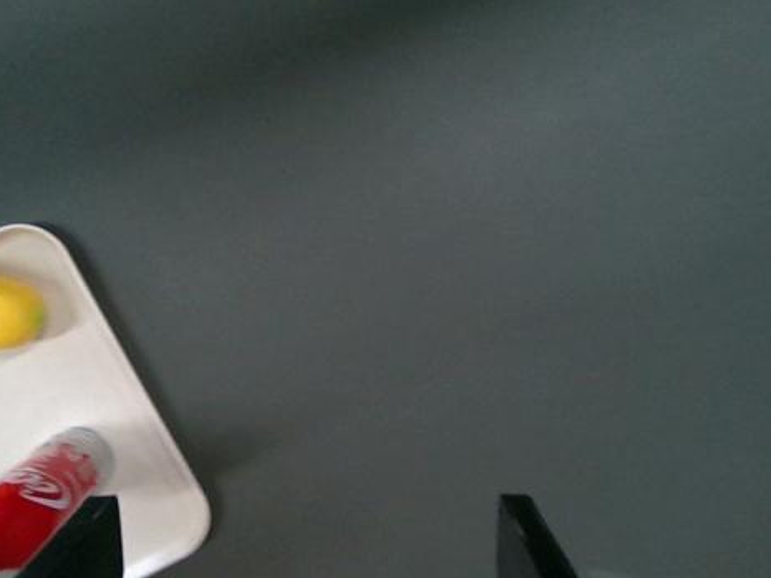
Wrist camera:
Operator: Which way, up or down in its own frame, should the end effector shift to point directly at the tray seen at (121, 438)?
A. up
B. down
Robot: B
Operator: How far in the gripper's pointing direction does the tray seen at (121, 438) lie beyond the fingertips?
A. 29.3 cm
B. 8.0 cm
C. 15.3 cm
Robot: A
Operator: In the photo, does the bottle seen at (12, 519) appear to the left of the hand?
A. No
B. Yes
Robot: B
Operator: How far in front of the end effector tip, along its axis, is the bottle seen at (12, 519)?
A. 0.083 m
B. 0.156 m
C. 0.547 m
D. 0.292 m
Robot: B
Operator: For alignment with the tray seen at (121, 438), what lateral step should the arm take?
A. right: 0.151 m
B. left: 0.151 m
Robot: B
